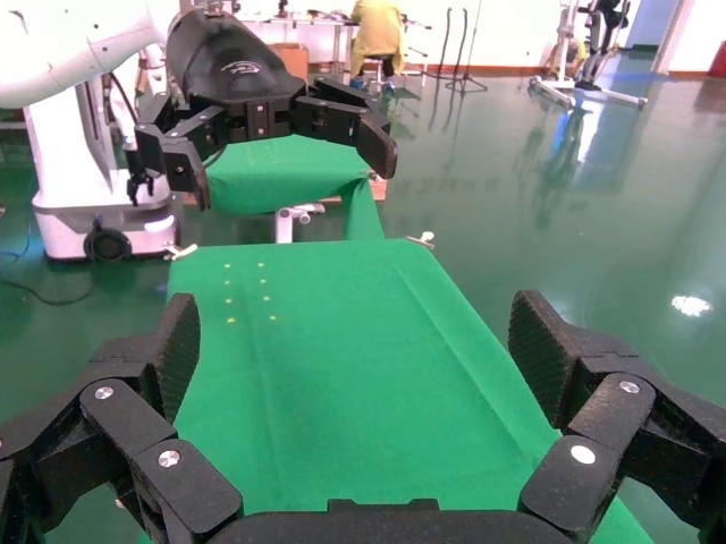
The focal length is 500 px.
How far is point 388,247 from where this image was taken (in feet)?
3.696

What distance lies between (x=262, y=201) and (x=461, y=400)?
0.970m

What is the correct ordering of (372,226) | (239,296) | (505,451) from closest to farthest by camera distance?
(505,451) → (239,296) → (372,226)

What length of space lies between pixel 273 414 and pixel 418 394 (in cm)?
21.8

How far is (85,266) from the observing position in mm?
1971

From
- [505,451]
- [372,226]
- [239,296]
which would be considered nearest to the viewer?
[505,451]

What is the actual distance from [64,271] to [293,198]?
1.109 meters

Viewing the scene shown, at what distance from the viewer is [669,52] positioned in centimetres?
593.4

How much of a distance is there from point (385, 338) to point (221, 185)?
844mm

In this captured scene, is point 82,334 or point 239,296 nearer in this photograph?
point 239,296

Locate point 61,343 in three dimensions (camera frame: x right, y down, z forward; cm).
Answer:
(-101.2, 24.2, 157.8)

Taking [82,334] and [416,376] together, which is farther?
[82,334]

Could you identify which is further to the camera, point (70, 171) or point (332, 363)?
point (70, 171)

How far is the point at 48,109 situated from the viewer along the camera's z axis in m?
1.698

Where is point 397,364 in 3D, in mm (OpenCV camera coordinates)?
(55, 150, 810)

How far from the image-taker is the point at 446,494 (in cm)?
61.8

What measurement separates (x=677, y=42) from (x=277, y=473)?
7004 mm

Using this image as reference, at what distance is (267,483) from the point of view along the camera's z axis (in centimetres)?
61.1

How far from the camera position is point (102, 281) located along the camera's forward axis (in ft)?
6.186

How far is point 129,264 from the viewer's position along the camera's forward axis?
2.002 meters

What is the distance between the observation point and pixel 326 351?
2.703ft

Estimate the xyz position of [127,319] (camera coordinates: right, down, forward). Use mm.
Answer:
(-847, 169, 1713)

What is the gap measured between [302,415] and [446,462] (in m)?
0.208
